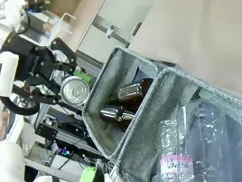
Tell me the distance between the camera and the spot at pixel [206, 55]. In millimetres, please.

669 millimeters

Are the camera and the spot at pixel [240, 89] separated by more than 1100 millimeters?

no

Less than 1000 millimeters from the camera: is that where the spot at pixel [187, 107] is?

yes

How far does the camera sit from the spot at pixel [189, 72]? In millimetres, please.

695 millimeters

